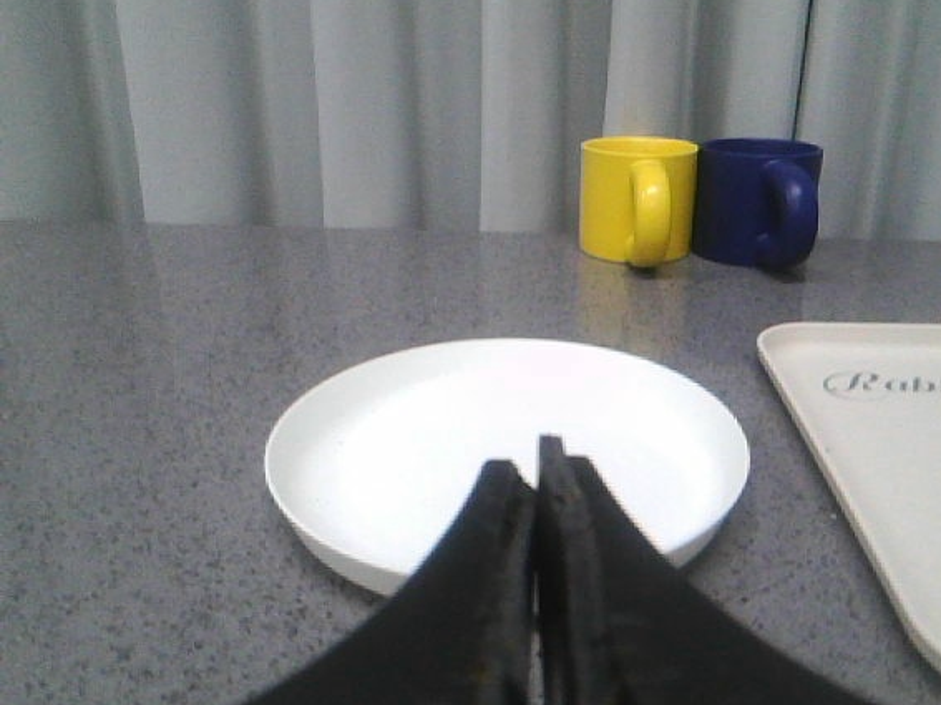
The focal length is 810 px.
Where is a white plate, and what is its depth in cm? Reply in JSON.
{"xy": [500, 438], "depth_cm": 35.6}
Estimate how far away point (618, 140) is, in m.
0.644
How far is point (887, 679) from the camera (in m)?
0.229
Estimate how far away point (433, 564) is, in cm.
8.8
